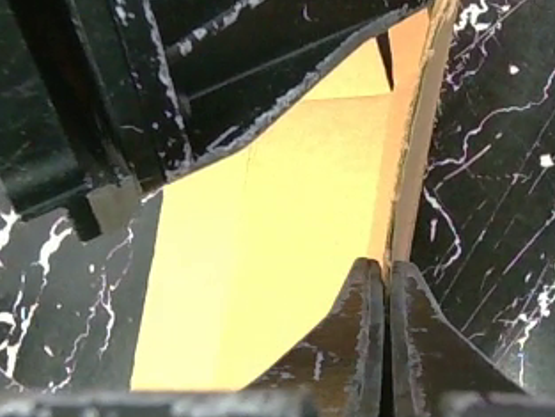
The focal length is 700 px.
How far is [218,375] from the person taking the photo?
320 millimetres

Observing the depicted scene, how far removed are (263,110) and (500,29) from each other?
0.244m

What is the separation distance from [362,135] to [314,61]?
169 millimetres

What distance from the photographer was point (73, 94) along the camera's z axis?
0.359ft

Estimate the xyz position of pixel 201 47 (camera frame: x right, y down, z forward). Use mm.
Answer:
(-13, -28, 122)

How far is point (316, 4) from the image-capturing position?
132mm

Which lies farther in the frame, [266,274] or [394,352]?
[266,274]

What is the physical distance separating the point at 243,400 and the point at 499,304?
31.2cm

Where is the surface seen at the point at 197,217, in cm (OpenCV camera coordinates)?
(-3.6, 0.4, 33.8)

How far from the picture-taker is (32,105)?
0.311 feet

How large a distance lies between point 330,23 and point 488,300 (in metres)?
0.227

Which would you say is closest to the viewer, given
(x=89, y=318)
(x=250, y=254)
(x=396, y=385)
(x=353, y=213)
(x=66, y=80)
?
(x=396, y=385)

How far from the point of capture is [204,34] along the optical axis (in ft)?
0.397

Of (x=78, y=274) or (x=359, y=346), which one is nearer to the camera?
(x=359, y=346)

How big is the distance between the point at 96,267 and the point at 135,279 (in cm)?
2.6

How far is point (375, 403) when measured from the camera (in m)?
0.079

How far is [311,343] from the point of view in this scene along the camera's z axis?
10.0cm

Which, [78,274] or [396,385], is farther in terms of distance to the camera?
[78,274]

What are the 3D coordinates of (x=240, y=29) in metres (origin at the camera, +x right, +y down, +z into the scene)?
(-0.006, -0.032, 0.125)

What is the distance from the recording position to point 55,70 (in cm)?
10.5

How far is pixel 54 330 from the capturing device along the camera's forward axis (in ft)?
1.391

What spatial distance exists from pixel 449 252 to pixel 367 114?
0.085 metres

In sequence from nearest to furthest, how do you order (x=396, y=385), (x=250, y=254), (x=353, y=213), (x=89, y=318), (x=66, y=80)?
(x=396, y=385) < (x=66, y=80) < (x=353, y=213) < (x=250, y=254) < (x=89, y=318)
